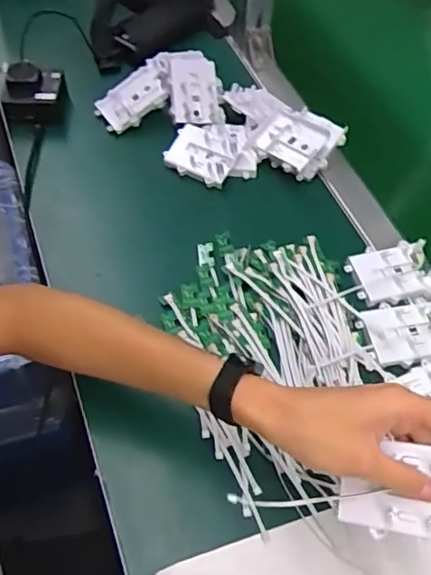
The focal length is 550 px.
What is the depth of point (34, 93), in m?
0.682
